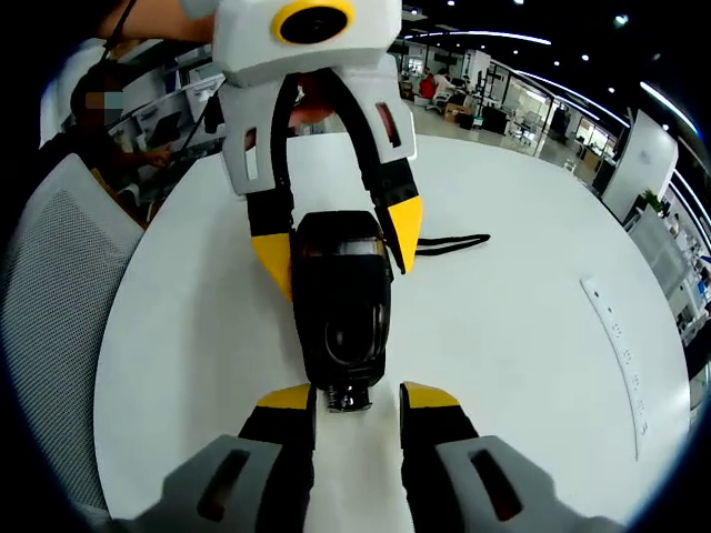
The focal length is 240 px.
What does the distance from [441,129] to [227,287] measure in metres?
3.885

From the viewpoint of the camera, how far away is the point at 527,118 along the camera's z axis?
10.860 feet

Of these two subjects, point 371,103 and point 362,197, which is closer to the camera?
point 371,103

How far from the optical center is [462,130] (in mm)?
3169

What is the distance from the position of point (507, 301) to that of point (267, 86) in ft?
0.775

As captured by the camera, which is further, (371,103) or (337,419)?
(337,419)

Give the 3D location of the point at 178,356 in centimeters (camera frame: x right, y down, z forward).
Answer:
(-13.9, 6.3, 13.4)

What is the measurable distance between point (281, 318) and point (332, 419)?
0.265 feet

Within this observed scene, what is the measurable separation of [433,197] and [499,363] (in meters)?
0.213

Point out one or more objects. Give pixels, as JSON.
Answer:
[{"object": "strap cord", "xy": [450, 241]}]

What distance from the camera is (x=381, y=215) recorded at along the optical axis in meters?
0.128

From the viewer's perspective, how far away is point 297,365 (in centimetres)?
14.3

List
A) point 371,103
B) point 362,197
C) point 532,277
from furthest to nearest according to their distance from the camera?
point 362,197, point 532,277, point 371,103

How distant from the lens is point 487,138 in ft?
10.224

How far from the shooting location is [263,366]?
140 mm

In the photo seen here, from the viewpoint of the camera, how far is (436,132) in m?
2.803

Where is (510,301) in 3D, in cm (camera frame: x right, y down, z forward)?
(13.8, 2.4, 18.2)

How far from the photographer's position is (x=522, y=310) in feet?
0.579
